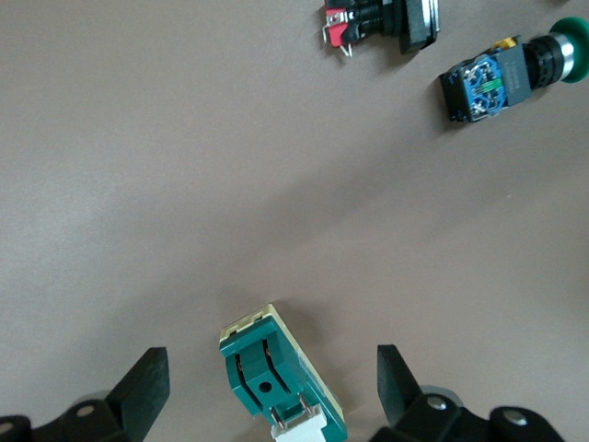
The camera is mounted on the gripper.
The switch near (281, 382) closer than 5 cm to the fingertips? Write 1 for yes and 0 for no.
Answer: 0
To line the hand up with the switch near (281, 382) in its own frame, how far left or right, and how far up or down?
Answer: right: 0.1 cm, down: 5.4 cm
